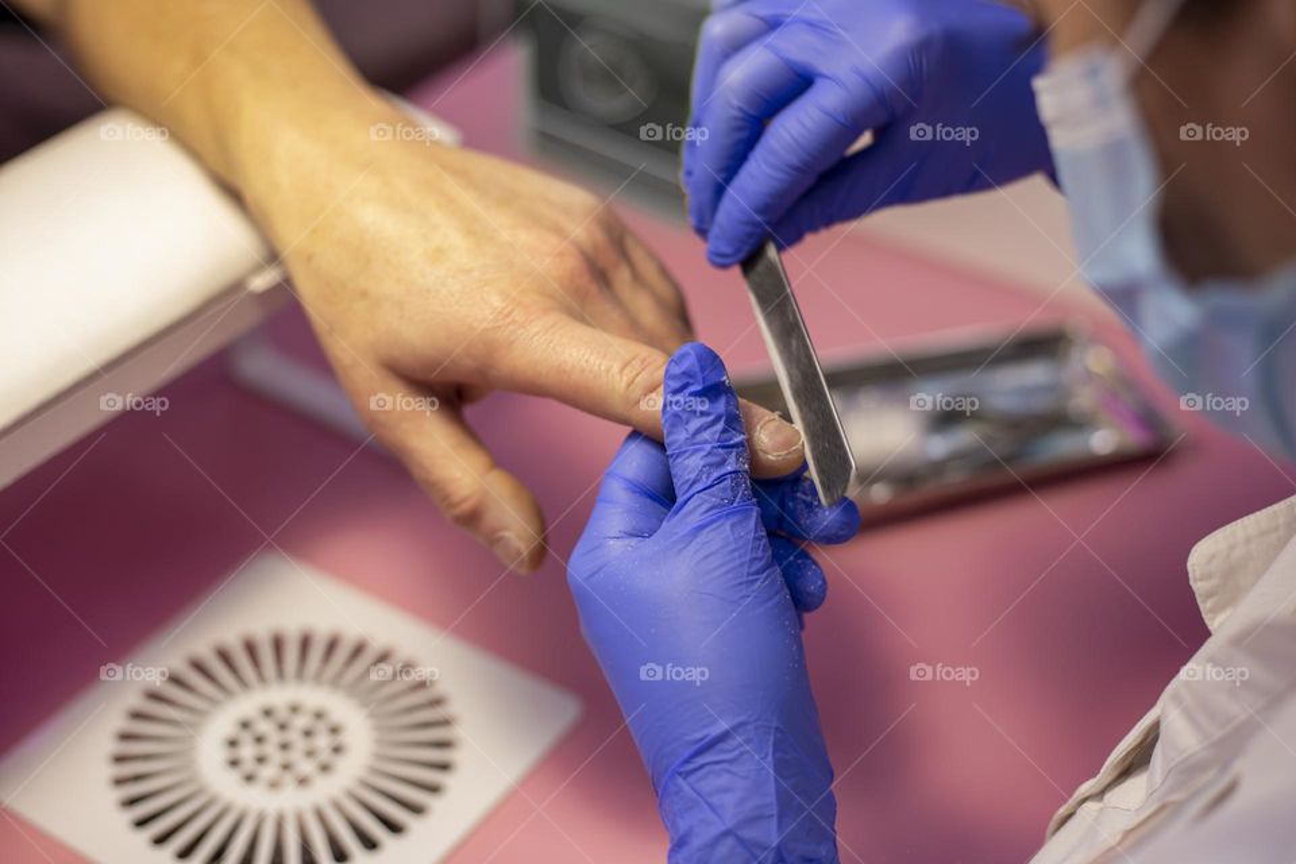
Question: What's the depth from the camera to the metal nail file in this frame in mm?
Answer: About 592 millimetres.

